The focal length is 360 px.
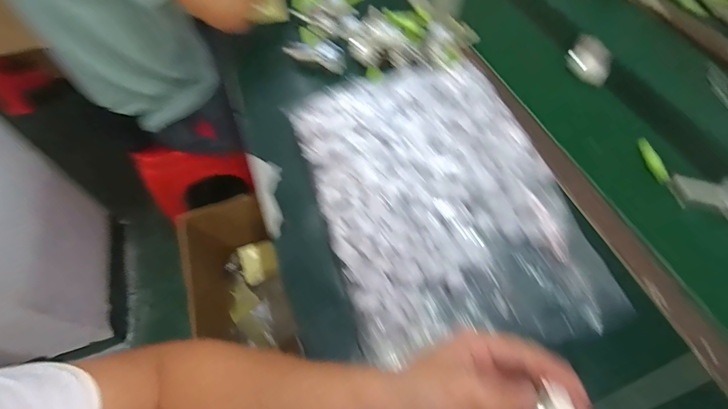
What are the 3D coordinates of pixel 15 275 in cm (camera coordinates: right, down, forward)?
(-80.3, 16.3, 87.4)

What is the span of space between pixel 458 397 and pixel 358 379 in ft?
0.264

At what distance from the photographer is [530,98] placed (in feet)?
2.381

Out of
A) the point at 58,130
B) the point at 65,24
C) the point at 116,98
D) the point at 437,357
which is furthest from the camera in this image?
the point at 58,130

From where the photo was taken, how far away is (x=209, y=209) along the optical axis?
92.0 centimetres

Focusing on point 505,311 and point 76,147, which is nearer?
point 505,311

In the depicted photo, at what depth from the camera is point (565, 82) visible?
0.684 m

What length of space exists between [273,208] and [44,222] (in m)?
0.749

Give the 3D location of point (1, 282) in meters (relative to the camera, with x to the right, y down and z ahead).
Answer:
(-0.823, 0.177, 0.861)

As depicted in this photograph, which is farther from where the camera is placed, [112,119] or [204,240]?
[112,119]

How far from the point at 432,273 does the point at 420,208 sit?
7.8 centimetres

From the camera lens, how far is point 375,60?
64.2cm

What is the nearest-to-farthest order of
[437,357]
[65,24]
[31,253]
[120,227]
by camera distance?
[437,357], [65,24], [31,253], [120,227]

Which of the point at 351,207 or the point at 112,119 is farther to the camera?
the point at 112,119

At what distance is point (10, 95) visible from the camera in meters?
1.547

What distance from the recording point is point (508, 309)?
1.331ft

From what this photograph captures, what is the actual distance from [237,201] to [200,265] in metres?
0.288

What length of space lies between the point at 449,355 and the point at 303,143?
335 millimetres

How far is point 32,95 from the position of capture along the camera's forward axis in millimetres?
1558

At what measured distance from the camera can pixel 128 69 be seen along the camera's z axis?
2.411 feet

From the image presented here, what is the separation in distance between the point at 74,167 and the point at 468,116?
6.561 feet

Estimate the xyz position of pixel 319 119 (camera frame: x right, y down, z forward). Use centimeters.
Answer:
(-6.1, -12.0, 50.7)

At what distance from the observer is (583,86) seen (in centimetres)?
67.5
